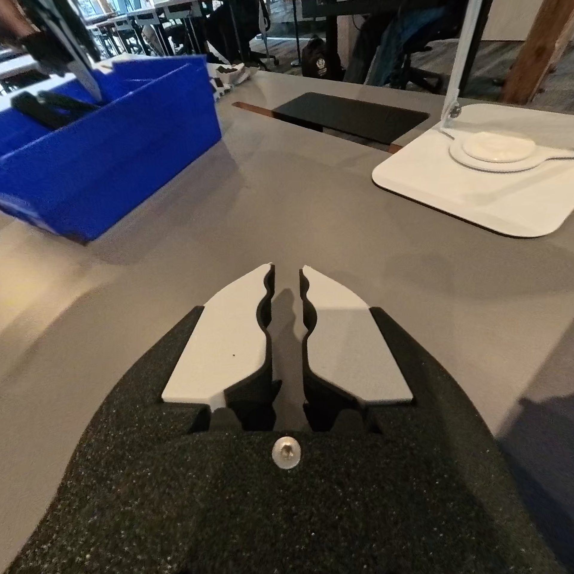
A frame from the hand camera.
Operator: Which is further off, the spot at 102,194 or the spot at 6,77? Answer in a sentence.
Robot: It would be the spot at 6,77.
Operator: what is distance of the spot at 26,68 to the camera
Tell me briefly.
Robot: 175 cm.
Operator: What's the depth to the spot at 408,128? Answer in a sentence.
Robot: That's 33 cm.
Operator: Along the viewing direction, how far away is the spot at 455,268? Tell me briefly.
Robot: Roughly 19 cm from the viewpoint.
Operator: Is the spot at 131,273 out past 30 cm from the camera? (Y/N)
Robot: N
Operator: I need the actual distance from the spot at 102,194 to the spot at 455,268, not the on-screen one. Answer in a sentence.
Robot: They're about 37 cm apart.
Operator: Determine the distance from the spot at 6,77 to the spot at 26,68. Answer in a sentence.
Robot: That's roughly 14 cm.
Operator: Give me the depth of the spot at 160,4. Answer in a sentence.
Robot: Its depth is about 259 cm.
